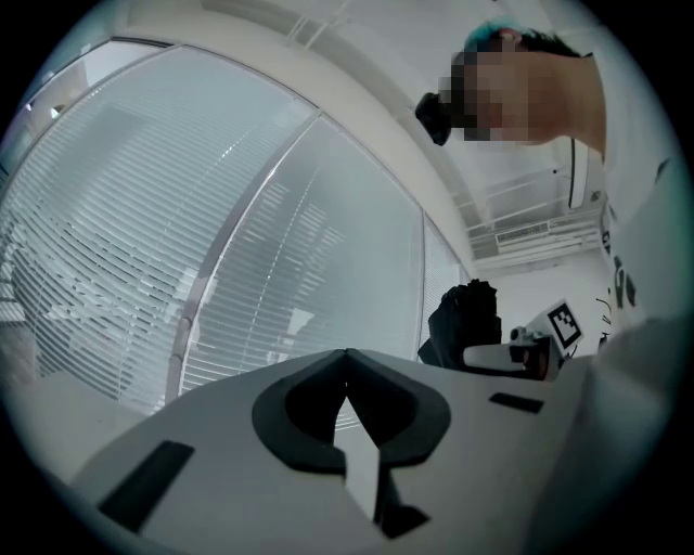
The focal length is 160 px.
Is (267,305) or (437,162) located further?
(437,162)

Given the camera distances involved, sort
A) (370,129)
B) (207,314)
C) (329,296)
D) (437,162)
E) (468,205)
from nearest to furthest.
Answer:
(207,314) → (329,296) → (370,129) → (437,162) → (468,205)

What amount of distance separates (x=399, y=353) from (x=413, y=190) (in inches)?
52.09

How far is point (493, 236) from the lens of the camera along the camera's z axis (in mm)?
2450

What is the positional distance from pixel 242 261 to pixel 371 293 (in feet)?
1.795

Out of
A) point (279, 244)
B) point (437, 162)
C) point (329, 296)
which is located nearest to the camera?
point (279, 244)

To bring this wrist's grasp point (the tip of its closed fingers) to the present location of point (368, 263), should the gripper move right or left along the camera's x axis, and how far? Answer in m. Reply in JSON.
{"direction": "right", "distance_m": 0.092}

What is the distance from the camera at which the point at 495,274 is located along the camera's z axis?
2.613m

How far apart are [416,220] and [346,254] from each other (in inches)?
33.07

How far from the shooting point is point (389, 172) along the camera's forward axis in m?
1.064

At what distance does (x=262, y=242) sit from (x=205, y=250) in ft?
0.573

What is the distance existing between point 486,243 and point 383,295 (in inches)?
126.98

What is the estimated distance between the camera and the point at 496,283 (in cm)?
256.9

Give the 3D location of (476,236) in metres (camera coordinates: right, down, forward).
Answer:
(2.474, -0.764, 2.618)

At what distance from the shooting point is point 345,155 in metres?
0.809

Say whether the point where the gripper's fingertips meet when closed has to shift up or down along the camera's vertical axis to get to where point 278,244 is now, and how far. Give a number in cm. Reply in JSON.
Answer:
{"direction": "up", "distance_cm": 16.1}

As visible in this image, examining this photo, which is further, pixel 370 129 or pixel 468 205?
pixel 468 205

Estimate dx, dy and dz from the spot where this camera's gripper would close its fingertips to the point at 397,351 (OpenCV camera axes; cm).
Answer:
(26.3, 35.5, 71.2)

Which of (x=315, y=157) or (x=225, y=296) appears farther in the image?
(x=315, y=157)

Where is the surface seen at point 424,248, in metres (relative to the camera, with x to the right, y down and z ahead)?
(0.604, -0.219, 1.203)

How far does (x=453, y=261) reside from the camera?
1.717 meters

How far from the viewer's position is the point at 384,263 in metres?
0.858

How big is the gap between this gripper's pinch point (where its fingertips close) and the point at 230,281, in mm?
455

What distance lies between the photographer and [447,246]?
1.624 metres

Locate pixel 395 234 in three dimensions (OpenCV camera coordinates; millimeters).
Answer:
(295, -260, 971)

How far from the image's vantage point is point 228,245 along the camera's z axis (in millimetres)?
415

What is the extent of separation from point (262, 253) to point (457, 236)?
7.964 ft
